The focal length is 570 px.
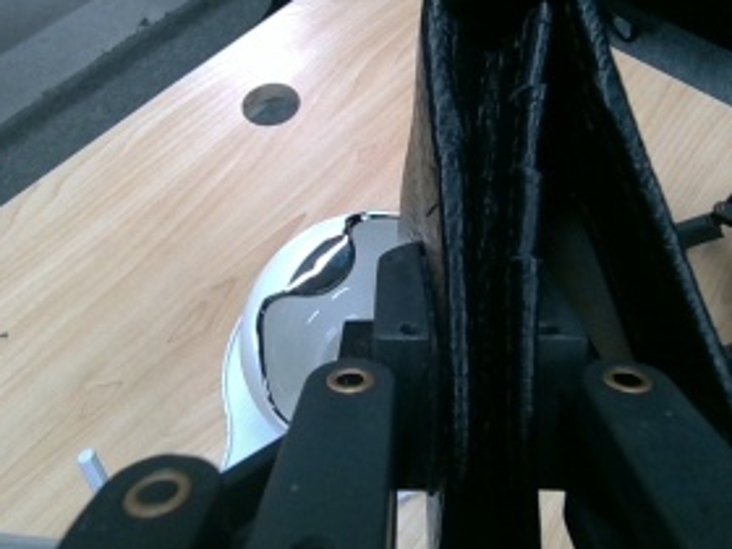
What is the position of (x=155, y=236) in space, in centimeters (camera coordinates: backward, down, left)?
(-42.9, -2.8, 15.5)

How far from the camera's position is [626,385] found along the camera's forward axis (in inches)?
2.85

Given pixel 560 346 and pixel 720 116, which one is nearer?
pixel 560 346

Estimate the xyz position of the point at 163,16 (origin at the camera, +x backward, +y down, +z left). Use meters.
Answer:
(-1.405, -0.636, 0.498)

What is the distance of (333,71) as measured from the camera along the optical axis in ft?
1.630

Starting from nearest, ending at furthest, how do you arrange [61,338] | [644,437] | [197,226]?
[644,437]
[61,338]
[197,226]

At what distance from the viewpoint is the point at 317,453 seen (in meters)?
0.062

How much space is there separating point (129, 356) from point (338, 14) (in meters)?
0.359

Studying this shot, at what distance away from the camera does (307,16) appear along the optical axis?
0.532 metres

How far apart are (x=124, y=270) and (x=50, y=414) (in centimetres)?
10.5

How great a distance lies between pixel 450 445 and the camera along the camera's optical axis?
78mm

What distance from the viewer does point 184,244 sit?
42.4 cm

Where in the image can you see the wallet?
[511,142]

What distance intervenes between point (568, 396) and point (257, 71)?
0.483 m

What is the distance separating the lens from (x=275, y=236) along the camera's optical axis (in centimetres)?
42.2

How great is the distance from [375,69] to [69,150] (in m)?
1.014

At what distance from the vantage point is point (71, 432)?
1.198ft

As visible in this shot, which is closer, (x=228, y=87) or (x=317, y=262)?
(x=317, y=262)
